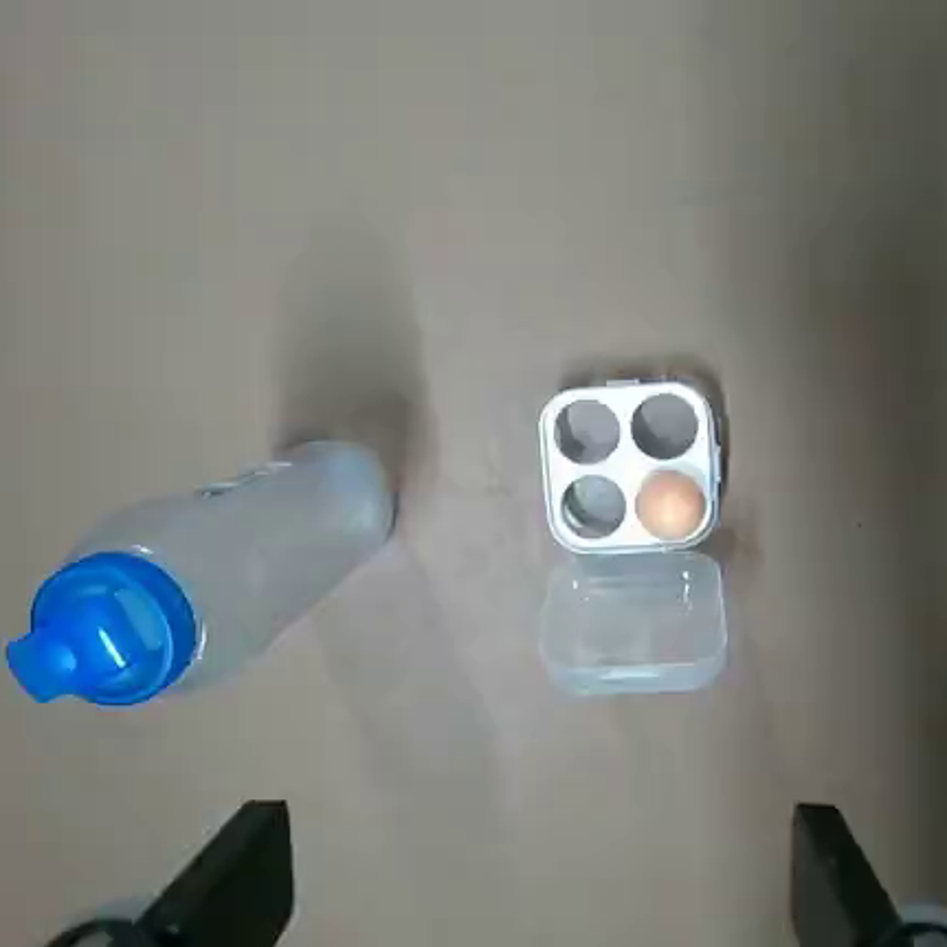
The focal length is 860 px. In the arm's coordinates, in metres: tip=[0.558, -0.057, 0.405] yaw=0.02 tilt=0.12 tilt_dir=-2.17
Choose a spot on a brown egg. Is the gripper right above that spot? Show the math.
Brown egg: pixel (669, 499)
Spot straight below the gripper: (632, 484)
Offset right in the picture ≈ 0.022 m
Offset up in the picture ≈ -0.007 m
Picture right, in the arm's axes = (cos(yaw), sin(yaw)) = (cos(0.02), sin(0.02)) = (1.000, 0.020)
Picture up, in the arm's axes = (-sin(yaw), cos(yaw)) = (-0.020, 1.000)
Move = offset right · picture right + offset up · picture up = 0.022 · (1.000, 0.020) + (-0.007) · (-0.020, 1.000) = (0.022, -0.007) m
Goal = tip + move = (0.558, -0.057) + (0.022, -0.007) = (0.580, -0.064) m
Distance to move = √(0.022² + (-0.007)²) = 0.023 m
Lined up (within 0.02 m)? 0.023 ≥ 0.02, so no
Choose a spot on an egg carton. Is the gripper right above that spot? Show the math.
Egg carton: pixel (611, 433)
Spot straight below the gripper: (632, 484)
Offset right in the picture ≈ -0.013 m
Offset up in the picture ≈ 0.029 m
Picture right, in the arm's axes = (cos(yaw), sin(yaw)) = (cos(0.02), sin(0.02)) = (1.000, 0.020)
Picture up, in the arm's axes = (-sin(yaw), cos(yaw)) = (-0.020, 1.000)
Move = offset right · picture right + offset up · picture up = -0.013 · (1.000, 0.020) + 0.029 · (-0.020, 1.000) = (-0.014, 0.029) m
Goal = tip + move = (0.558, -0.057) + (-0.014, 0.029) = (0.544, -0.028) m
Distance to move = √((-0.014)² + 0.029²) = 0.032 m
Lined up (within 0.02 m)? 0.032 ≥ 0.02, so no
